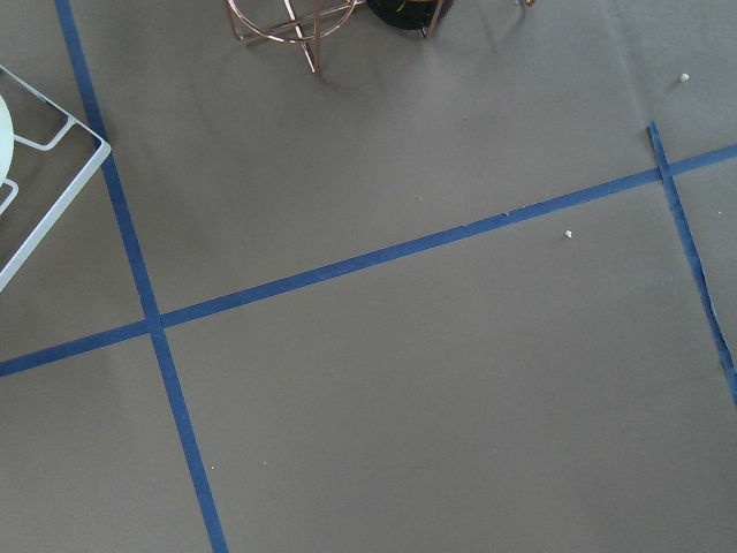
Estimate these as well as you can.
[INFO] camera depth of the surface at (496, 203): 40.9 cm.
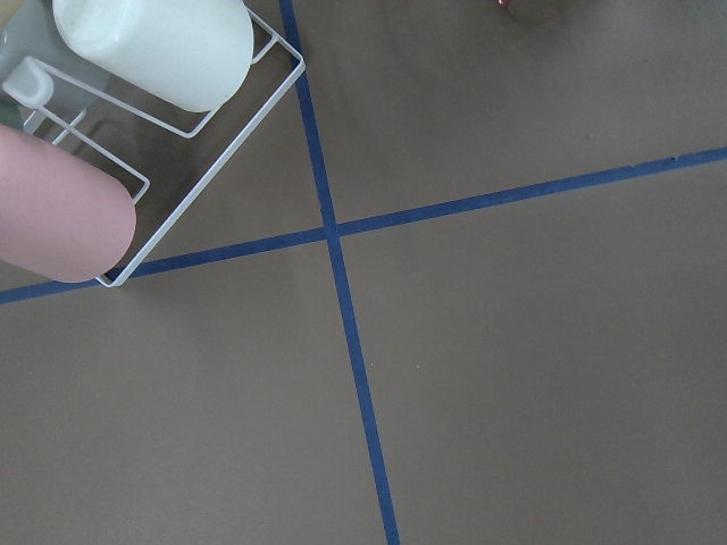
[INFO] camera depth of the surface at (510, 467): 41.2 cm.
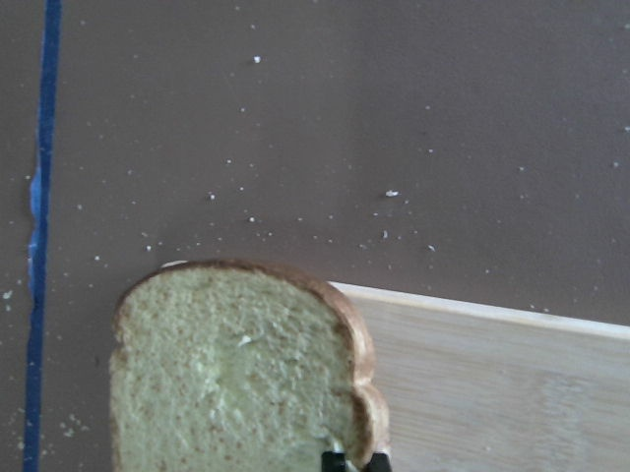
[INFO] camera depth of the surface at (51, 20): 22.1 cm.
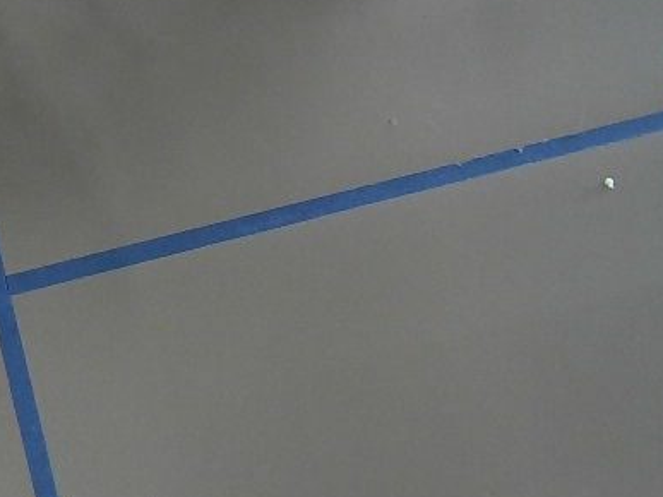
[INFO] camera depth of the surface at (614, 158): 42.2 cm.
